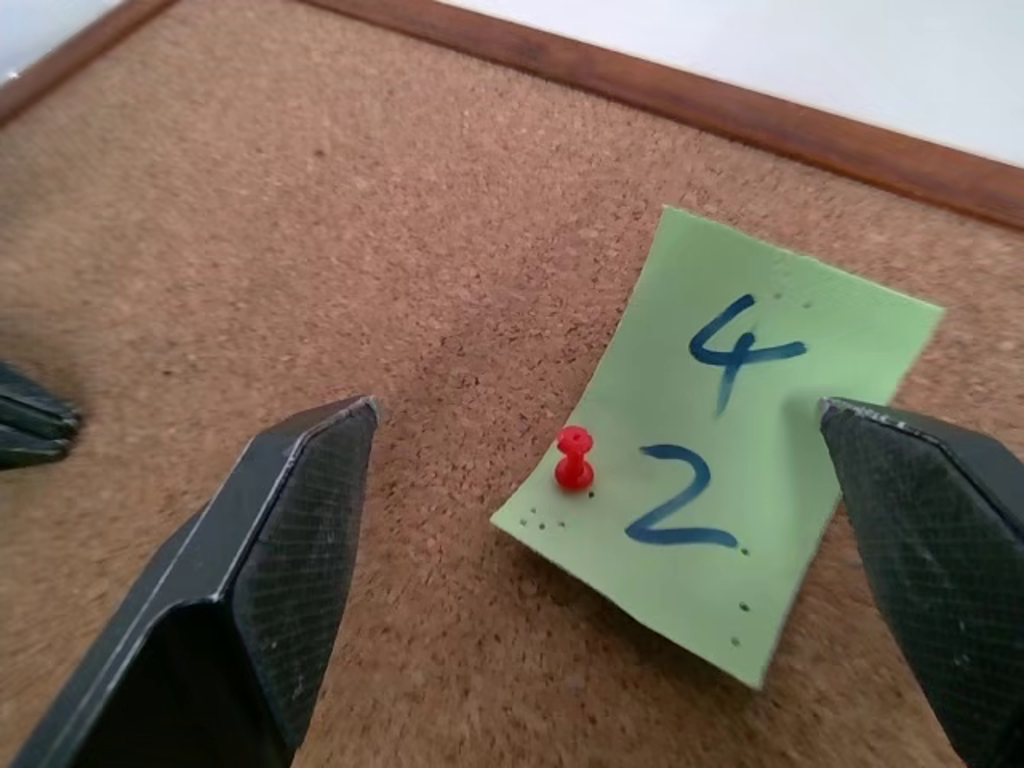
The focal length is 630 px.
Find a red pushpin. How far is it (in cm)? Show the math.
Location: (575, 461)
Edge pixels: (575, 426), (575, 492)
Size in the image = 492 - 426 = 66 px
Physical size ≈ 1.3 cm
Distance from the camera = focal length * physical size / size in the image = 630 * 1.3 / 66 = 12.4 cm
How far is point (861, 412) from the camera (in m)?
0.093
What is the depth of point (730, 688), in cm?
10.3
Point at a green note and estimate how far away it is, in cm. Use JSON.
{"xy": [728, 498], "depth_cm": 11.7}
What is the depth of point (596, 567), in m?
0.114
